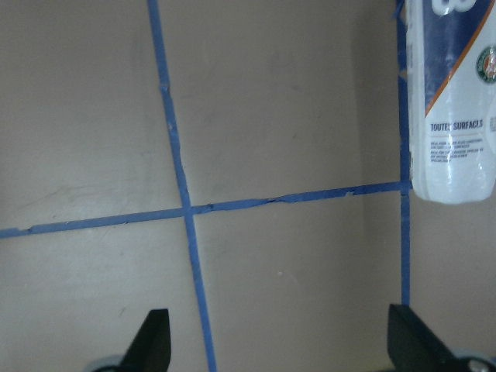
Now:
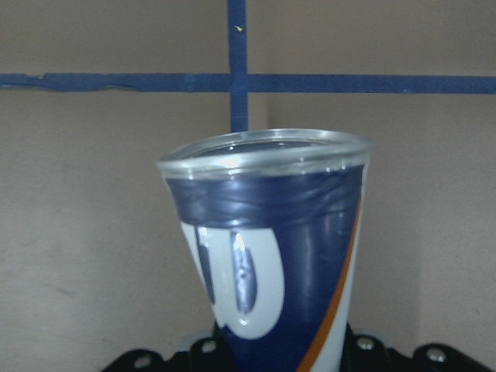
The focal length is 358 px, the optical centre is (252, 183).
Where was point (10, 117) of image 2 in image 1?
out of view
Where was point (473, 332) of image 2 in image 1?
out of view
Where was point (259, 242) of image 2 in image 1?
out of view
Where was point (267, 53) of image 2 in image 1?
out of view
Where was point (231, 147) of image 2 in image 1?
out of view
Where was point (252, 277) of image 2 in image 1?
out of view
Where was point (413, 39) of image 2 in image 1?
out of view
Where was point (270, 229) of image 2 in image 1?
out of view
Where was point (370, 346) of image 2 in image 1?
on the gripper
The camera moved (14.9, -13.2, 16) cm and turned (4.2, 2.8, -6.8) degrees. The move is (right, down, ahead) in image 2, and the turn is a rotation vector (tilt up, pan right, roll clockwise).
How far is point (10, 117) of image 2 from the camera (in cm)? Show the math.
Same point in image 1: out of view, so can't triangulate
Depth: about 19.0 cm
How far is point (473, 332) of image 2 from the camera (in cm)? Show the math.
Same point in image 1: out of view, so can't triangulate
Depth: about 22.0 cm
